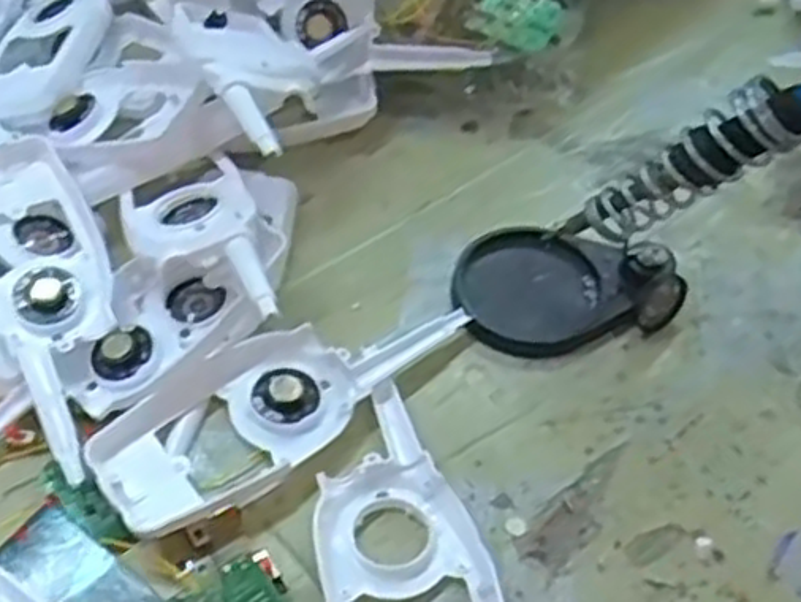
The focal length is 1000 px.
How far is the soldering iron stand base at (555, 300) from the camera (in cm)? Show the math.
Edges: (450, 291), (687, 291)
True size ≈ 10.4 cm
Apparent size = 687 - 450 = 237 px
Distance from the camera = focal length · true size / apparent size = 1000 · 10.4 / 237 = 43.9 cm
